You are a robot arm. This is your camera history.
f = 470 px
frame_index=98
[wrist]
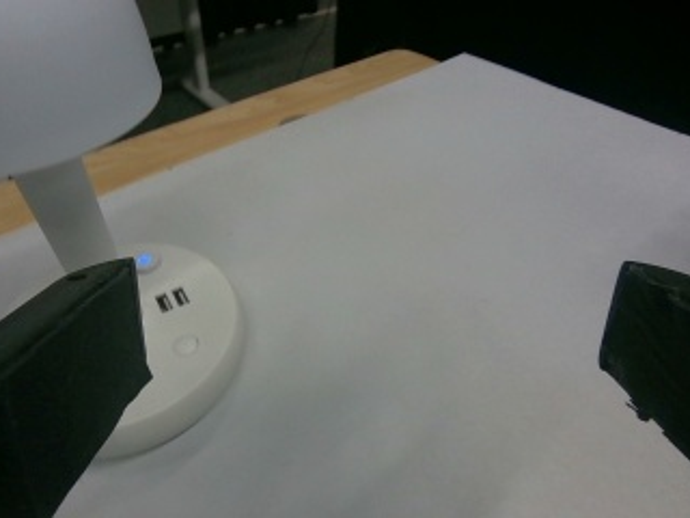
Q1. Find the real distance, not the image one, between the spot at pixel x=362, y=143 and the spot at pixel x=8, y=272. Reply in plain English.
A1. About 11.1 inches.

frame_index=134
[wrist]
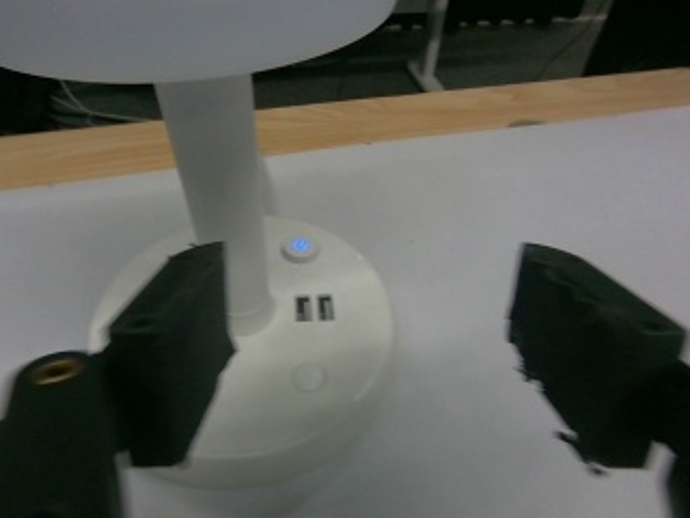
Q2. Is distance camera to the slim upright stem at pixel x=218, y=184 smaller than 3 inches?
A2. no

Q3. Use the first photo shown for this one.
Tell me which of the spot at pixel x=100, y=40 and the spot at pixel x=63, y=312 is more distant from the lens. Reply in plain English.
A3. My answer is the spot at pixel x=100, y=40.

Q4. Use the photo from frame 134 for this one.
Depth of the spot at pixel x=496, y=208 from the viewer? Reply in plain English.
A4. 11.1 inches from the camera.

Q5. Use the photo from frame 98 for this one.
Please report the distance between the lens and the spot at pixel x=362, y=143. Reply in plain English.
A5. I'd say 16.2 inches.

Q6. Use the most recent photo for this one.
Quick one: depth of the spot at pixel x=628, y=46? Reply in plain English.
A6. 36.5 inches.

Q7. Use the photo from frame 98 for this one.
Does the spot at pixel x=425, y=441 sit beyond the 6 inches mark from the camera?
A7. yes

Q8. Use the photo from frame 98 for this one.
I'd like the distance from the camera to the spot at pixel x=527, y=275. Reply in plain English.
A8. 12.1 inches from the camera.

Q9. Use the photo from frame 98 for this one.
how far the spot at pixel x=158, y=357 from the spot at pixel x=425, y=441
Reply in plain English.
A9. Estimated: 5.2 inches.

